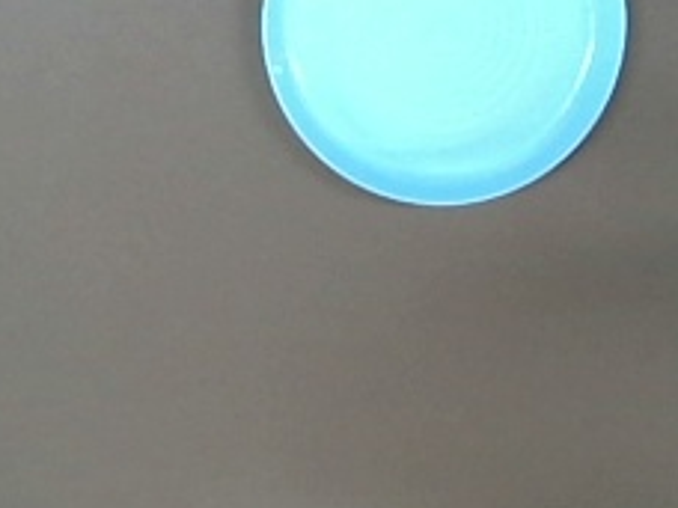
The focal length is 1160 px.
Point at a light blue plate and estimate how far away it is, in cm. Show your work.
Pixel: (447, 16)
Edge pixels: (263, 23), (625, 23)
Apparent span = 625 − 263 = 362 px
Actual span ≈ 18.7 cm
Depth = focal length × actual span ÷ apparent span = 1160 × 18.7 ÷ 362 = 59.9 cm
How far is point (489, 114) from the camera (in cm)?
60.9
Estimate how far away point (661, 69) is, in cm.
61.0
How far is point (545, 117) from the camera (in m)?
0.61
